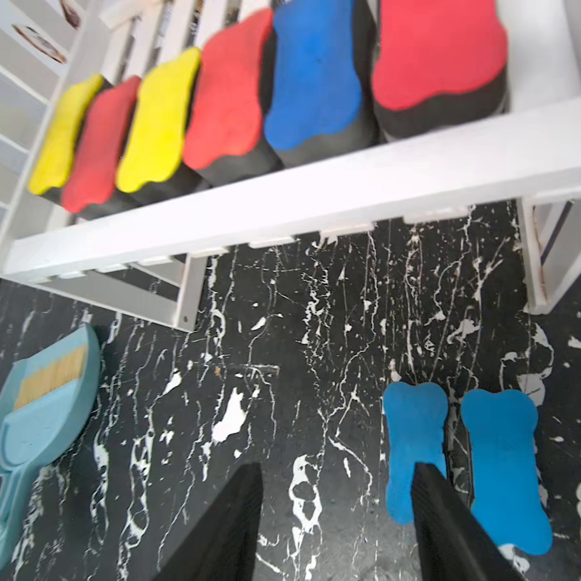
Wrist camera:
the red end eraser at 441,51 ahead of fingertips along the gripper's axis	5.2 cm
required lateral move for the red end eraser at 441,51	right
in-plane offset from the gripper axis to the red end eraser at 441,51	2.9 cm to the right / 10.5 cm up
